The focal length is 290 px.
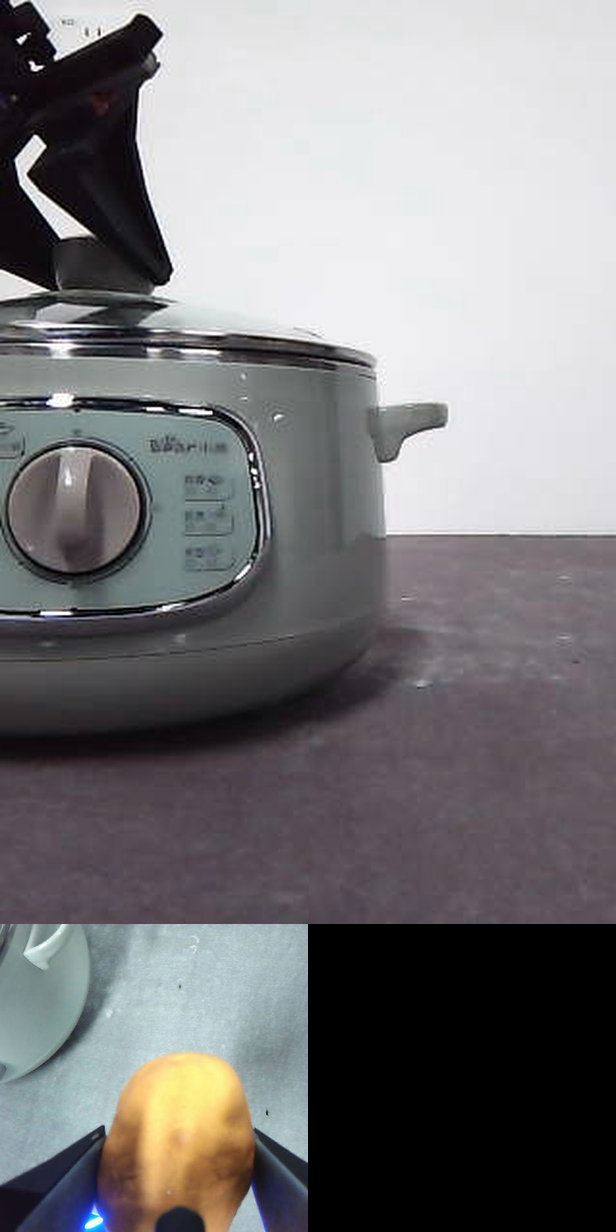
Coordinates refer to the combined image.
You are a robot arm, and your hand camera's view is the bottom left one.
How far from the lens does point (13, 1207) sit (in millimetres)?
67

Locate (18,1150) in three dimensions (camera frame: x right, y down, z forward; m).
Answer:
(-0.151, 0.082, 0.339)

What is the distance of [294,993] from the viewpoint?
0.951 feet

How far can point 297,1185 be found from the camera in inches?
3.25

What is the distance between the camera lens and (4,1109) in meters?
0.352

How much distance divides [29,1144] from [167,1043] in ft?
0.628

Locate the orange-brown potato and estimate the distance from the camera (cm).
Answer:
(180, 1136), 9.0 cm

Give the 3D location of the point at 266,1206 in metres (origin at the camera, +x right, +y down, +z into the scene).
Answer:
(0.041, 0.047, 0.104)

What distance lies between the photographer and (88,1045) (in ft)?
1.112

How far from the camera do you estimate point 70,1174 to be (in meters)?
0.093

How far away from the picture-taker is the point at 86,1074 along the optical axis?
0.334 meters

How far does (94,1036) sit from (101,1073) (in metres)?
0.045

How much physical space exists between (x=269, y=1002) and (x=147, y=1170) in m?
0.262

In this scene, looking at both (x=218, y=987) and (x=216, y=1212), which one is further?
(x=218, y=987)

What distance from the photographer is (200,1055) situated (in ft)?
0.372

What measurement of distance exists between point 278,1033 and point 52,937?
221 millimetres

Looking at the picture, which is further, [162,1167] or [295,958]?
[295,958]

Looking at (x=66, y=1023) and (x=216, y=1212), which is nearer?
(x=216, y=1212)
